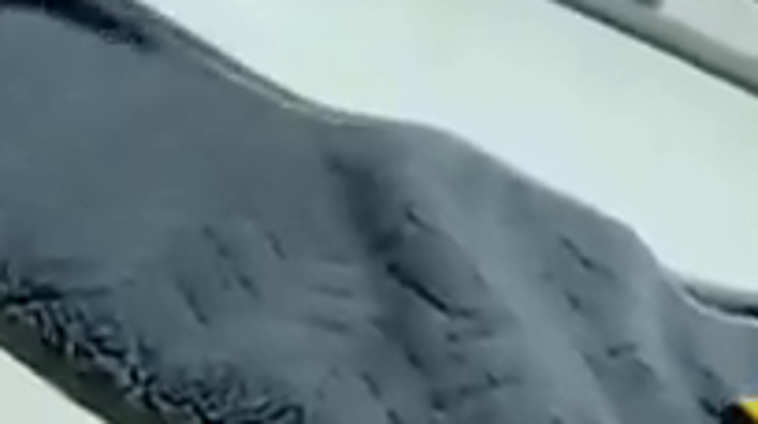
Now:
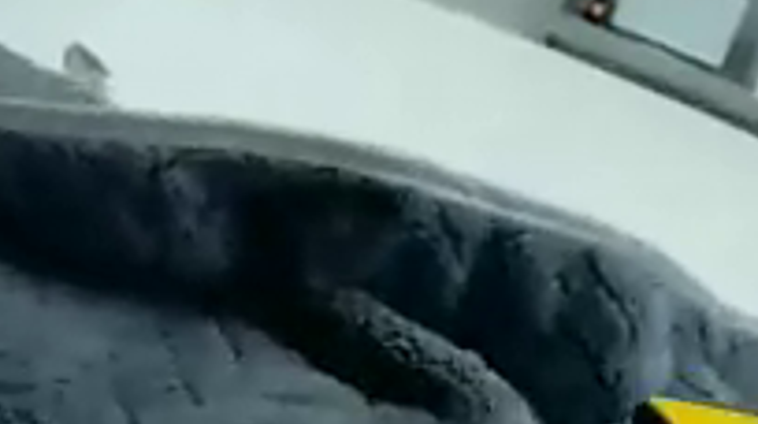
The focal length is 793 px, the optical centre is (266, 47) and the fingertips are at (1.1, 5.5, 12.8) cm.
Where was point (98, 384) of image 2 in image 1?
[162, 284]
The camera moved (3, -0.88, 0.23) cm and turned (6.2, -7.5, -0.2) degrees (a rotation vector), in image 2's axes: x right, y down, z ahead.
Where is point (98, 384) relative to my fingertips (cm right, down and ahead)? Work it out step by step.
Match in image 1: (162, 284)
Lens distortion: too large to triangulate
Depth by eye ≈ 15.7 cm
Right of the camera ≈ -3.6 cm
Down from the camera ≈ 7.3 cm
From the fingertips = (right, down, depth) - fingertips = (-3.6, 7.3, 15.7) - (1.1, 5.5, 12.8) = (-4.7, 1.8, 2.9) cm
Between the fingers? no
